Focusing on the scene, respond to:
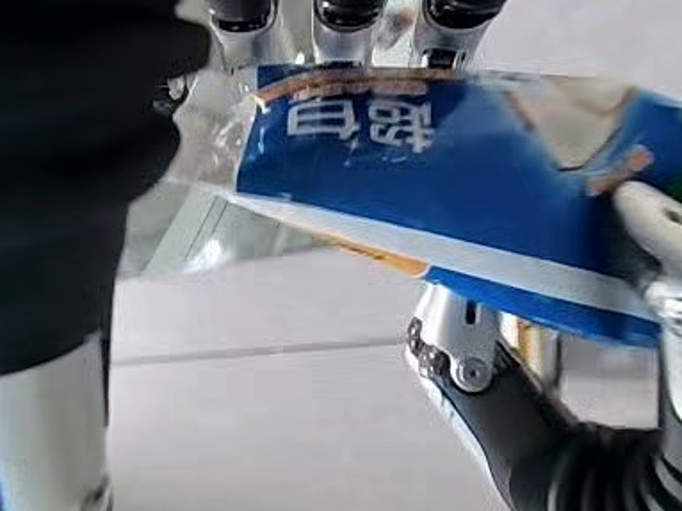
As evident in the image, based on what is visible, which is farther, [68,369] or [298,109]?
[298,109]

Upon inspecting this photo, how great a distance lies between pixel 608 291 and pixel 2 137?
0.126 m

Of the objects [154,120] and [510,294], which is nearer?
[154,120]

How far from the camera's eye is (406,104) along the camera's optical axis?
13.9 cm

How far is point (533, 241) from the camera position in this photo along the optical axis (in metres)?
0.137

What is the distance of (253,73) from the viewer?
14.1cm

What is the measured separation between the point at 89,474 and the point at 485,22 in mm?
130

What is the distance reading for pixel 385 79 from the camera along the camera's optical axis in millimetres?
140

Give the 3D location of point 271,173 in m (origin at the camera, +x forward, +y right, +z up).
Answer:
(0.137, -0.017, 0.020)

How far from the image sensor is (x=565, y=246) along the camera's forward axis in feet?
0.449

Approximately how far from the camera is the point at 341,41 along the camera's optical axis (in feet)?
0.463

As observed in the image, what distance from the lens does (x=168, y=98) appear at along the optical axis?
0.067m

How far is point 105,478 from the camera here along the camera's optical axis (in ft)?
0.280

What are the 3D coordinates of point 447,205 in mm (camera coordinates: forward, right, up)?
(138, 25, 12)

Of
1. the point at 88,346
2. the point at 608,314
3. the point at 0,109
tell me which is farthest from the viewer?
the point at 608,314

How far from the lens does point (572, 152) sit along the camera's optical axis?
5.38 inches

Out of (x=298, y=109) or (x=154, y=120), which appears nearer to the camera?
(x=154, y=120)

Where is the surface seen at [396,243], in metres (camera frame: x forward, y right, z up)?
(0.140, 0.013, 0.003)

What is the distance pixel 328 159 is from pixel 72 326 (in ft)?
0.287

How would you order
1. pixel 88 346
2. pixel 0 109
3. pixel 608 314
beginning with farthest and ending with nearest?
pixel 608 314, pixel 88 346, pixel 0 109

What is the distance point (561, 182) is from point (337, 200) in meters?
0.052

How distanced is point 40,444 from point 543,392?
0.201 meters

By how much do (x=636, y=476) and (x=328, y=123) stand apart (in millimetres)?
132
